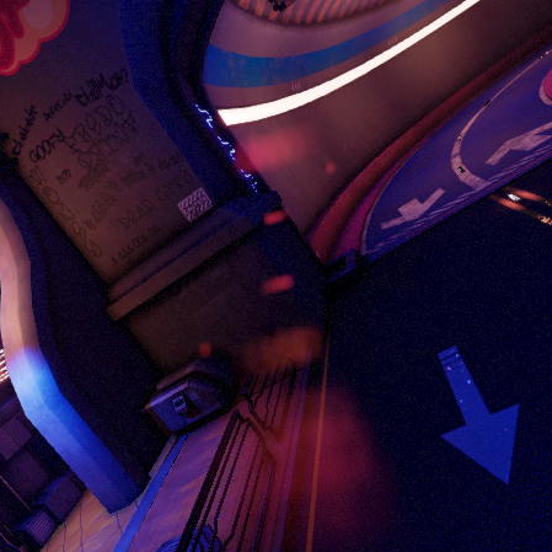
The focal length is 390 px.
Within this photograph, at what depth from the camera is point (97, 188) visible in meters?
11.2

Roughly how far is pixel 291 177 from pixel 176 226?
1151 centimetres

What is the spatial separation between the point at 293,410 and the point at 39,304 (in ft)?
21.6

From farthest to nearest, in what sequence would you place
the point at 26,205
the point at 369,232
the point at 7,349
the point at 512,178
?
the point at 369,232 → the point at 512,178 → the point at 26,205 → the point at 7,349

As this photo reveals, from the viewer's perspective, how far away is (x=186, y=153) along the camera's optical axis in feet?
35.0

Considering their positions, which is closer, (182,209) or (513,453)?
(513,453)

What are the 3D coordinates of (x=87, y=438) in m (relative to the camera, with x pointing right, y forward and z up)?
(-4.26, 9.25, -3.63)

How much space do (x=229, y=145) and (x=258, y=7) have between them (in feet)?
29.0

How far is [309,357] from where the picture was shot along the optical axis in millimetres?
10288

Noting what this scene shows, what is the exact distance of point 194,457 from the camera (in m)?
9.51

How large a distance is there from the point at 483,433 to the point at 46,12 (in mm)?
13290

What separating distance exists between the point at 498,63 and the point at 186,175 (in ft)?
143

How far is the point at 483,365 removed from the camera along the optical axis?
21.2ft

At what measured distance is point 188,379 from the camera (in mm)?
10427

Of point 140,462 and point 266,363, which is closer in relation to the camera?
point 140,462

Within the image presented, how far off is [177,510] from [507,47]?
5112 centimetres

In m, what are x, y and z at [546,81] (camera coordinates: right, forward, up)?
(15.75, 22.04, 11.36)

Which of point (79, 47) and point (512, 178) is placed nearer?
point (79, 47)

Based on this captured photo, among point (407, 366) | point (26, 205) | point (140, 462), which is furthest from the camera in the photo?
point (26, 205)

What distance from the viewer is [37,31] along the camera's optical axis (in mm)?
9974

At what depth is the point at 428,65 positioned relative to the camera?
124 ft

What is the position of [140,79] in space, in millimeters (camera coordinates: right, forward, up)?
(-3696, 10365, 5402)

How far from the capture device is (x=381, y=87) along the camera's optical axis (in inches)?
1362
